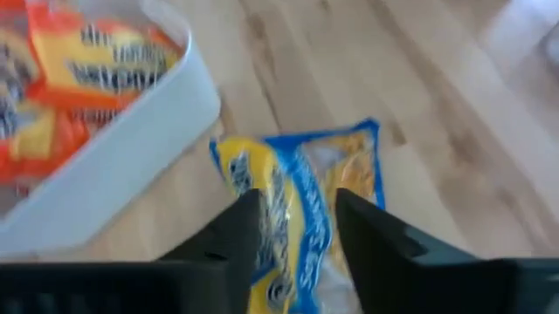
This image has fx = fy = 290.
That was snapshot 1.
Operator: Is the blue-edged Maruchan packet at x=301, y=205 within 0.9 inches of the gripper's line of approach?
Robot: No.
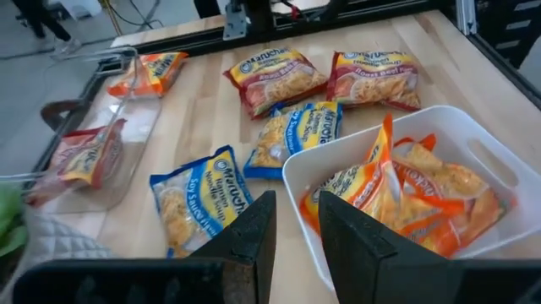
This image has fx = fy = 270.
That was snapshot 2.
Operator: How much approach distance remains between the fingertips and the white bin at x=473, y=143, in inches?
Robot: 6.2 inches.
